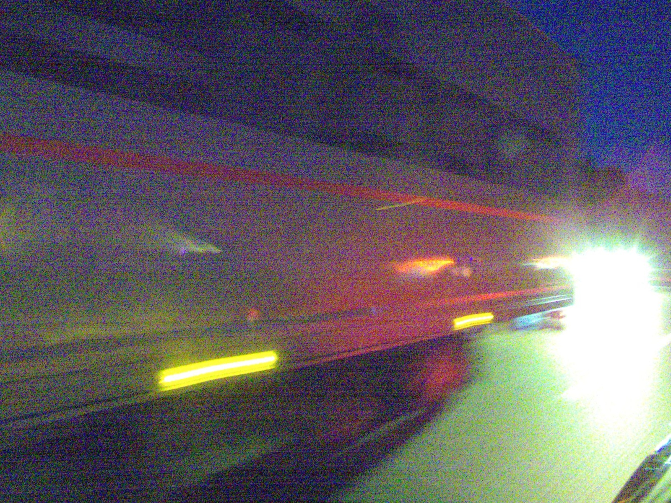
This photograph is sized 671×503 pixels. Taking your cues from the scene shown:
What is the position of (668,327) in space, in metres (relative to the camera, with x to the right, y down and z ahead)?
(6.42, 1.41, 8.14)

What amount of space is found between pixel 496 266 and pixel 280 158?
269 centimetres

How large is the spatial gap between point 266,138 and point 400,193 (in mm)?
1230

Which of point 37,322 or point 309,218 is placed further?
point 309,218

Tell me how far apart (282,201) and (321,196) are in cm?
32

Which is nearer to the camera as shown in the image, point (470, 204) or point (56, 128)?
point (56, 128)

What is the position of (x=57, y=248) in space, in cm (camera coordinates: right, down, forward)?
(-116, -1, 172)

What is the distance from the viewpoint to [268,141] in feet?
7.96

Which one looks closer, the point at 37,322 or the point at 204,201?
the point at 37,322

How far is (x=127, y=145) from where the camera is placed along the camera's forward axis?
6.26 feet

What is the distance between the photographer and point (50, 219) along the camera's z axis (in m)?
1.69

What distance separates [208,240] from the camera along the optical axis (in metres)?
2.18

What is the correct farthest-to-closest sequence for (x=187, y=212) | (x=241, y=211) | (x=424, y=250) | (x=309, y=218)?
(x=424, y=250), (x=309, y=218), (x=241, y=211), (x=187, y=212)

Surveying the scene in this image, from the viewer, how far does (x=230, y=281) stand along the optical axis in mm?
2246

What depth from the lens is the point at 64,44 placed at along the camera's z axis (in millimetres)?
1742

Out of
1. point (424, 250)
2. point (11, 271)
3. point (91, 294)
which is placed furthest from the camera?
point (424, 250)

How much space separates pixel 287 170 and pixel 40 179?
1.24 metres

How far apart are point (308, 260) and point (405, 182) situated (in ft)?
3.68

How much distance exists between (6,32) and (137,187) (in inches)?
28.7

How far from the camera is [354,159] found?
9.61 feet

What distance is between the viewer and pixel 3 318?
62.8 inches

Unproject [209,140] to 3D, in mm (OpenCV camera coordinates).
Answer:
(-667, -566, 2191)

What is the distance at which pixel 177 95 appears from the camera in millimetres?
2040
